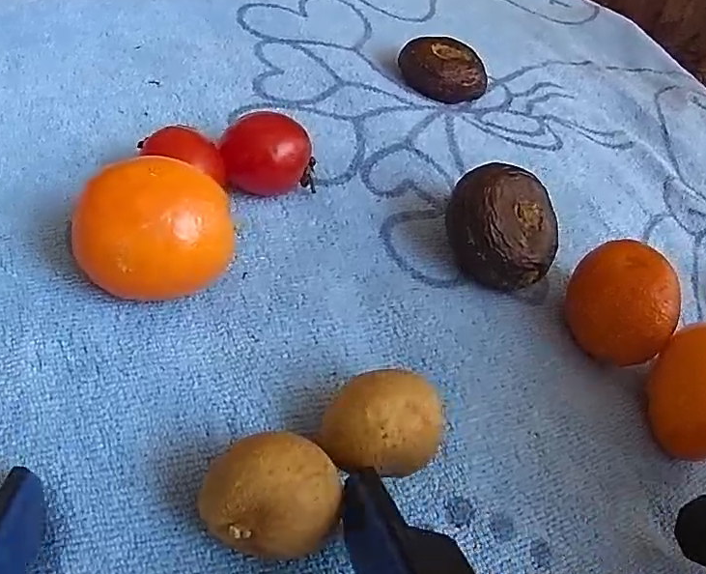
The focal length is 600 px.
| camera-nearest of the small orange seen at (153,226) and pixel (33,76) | small orange seen at (153,226) |
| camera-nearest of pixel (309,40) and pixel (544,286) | pixel (544,286) |
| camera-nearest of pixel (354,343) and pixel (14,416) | pixel (14,416) |
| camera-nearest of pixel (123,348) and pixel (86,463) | pixel (86,463) |
